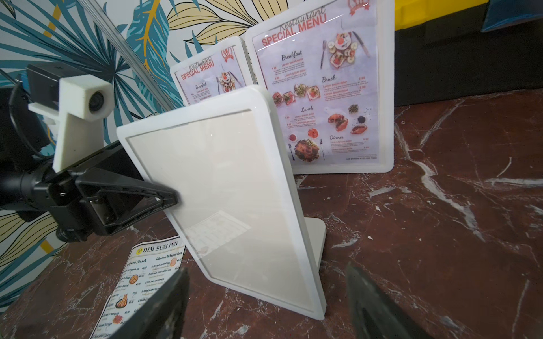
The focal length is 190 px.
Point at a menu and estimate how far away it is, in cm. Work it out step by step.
Pixel: (317, 53)
Endpoints: (265, 84), (377, 81)
Size in the image = √((377 - 265)² + (84 - 81)²) = 112 px
Actual size ≈ 14.6 cm
Distance = focal length · actual size / size in the image = 190 · 14.6 / 112 = 24.8 cm
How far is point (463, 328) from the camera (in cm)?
15.9
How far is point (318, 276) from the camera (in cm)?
17.0
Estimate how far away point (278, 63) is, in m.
0.26
